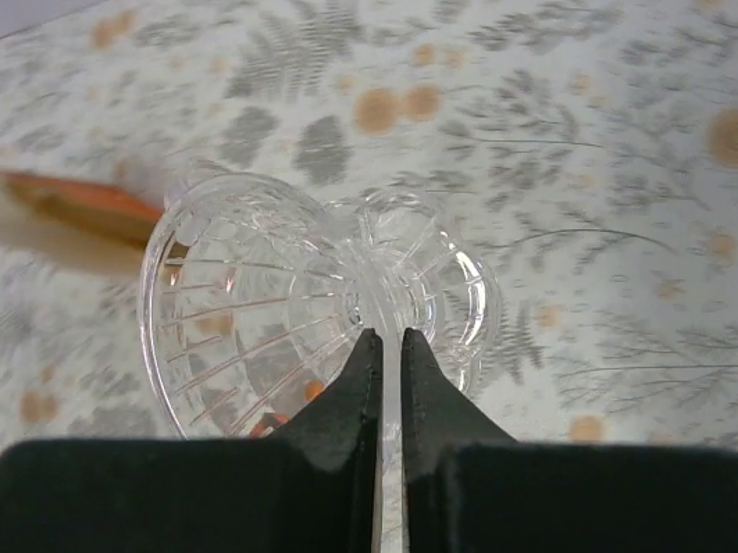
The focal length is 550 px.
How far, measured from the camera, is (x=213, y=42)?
0.542 m

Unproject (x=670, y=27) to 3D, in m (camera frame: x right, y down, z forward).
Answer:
(0.195, -0.161, 0.338)

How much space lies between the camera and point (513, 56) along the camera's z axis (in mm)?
390

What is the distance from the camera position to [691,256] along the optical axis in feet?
1.080

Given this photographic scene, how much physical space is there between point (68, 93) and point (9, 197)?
0.706 ft

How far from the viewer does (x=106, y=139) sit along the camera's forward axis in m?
0.620

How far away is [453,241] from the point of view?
0.405 meters

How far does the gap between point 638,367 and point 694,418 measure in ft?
0.144

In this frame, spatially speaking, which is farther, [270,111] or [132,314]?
[132,314]

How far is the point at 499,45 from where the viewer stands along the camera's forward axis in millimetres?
395

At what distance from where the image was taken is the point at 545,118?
0.377 m

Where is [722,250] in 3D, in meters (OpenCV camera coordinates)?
(0.217, -0.016, 0.321)

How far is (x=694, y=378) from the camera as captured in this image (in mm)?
327

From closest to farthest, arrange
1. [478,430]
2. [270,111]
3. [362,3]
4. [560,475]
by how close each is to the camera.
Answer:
[560,475] < [478,430] < [362,3] < [270,111]

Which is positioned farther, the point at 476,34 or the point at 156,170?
the point at 156,170

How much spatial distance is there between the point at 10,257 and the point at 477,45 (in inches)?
25.06

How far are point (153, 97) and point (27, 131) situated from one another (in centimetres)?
23.3

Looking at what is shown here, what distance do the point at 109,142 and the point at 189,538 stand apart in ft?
2.199

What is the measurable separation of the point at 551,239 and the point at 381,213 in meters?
0.135

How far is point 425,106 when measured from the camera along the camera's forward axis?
424mm

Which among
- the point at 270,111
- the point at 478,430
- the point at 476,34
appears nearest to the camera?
the point at 478,430

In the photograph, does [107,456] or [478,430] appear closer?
[107,456]

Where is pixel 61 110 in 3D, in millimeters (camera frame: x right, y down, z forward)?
(-367, -199, 664)
